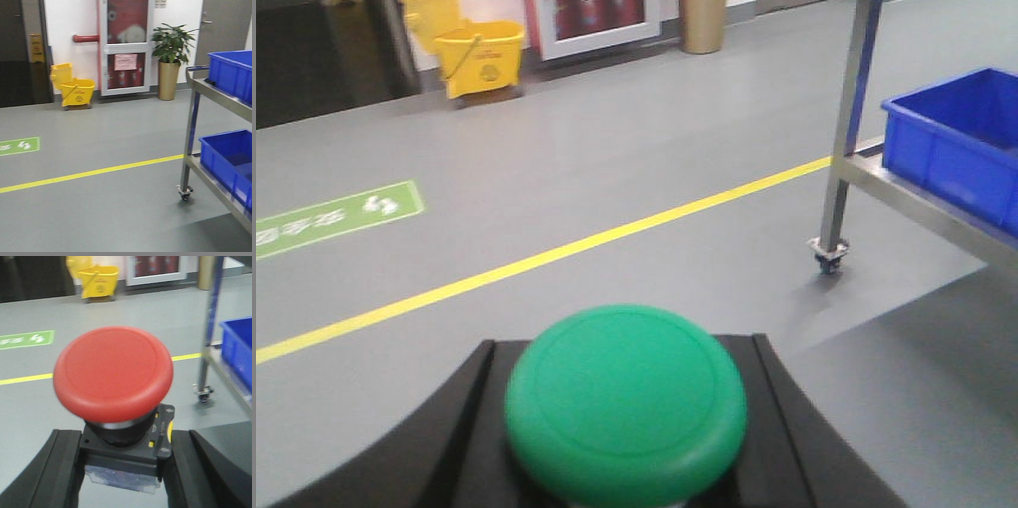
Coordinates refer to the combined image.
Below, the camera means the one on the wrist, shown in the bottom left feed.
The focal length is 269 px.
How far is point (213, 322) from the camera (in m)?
1.253
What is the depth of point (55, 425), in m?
1.520
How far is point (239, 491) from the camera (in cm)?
7.6
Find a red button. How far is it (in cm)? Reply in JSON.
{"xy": [114, 373], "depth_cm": 9.7}
